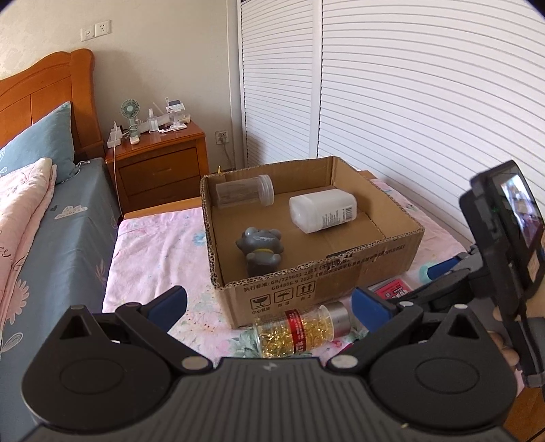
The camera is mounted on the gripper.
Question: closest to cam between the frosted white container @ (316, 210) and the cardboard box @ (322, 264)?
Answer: The cardboard box is closer.

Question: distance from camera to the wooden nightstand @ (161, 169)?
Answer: I'd estimate 106.5 cm.

